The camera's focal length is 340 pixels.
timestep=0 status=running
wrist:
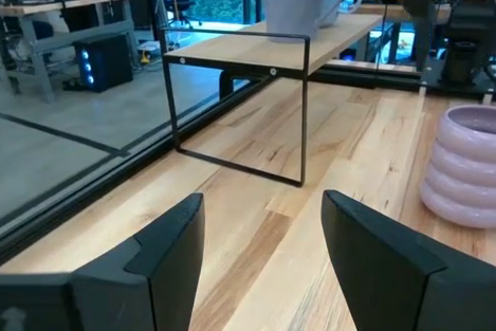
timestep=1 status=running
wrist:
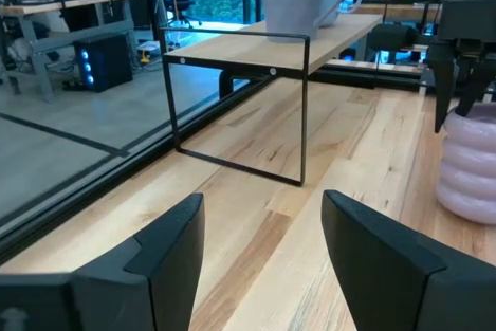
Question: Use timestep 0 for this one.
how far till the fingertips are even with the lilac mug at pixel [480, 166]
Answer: 18.9 cm

